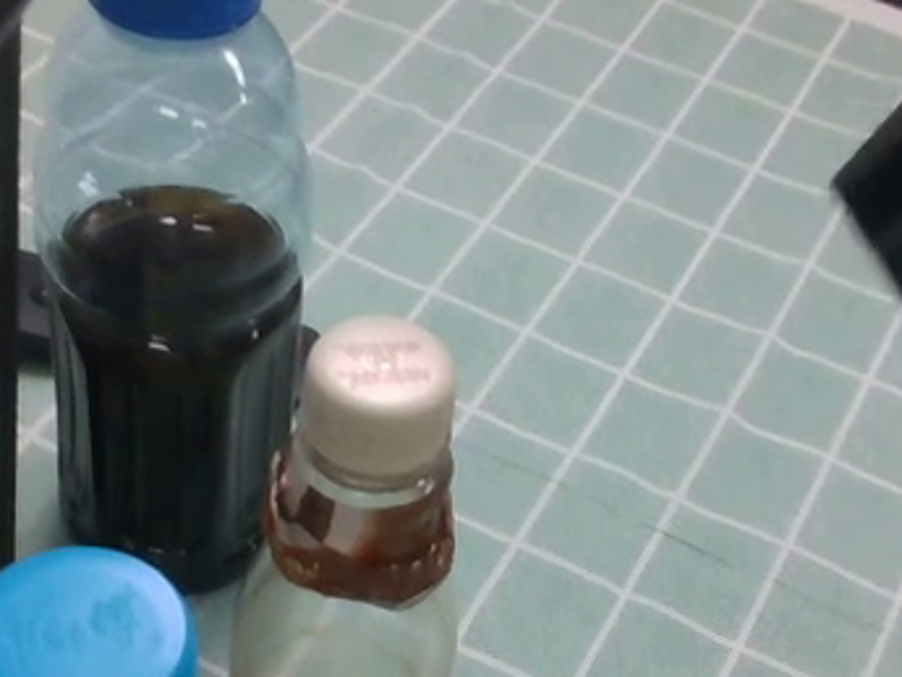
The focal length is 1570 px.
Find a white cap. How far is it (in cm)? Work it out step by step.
Position in the image: (375, 416)
Endpoints: (376, 317), (376, 477)
Apparent size = 477 - 317 = 160 px
Real size ≈ 3.3 cm
Distance from the camera = focal length × real size / apparent size = 1570 × 3.3 / 160 = 32.4 cm
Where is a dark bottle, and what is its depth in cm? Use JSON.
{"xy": [176, 280], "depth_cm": 39.0}
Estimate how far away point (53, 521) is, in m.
0.497
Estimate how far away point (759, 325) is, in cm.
57.4
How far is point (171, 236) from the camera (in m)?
0.383
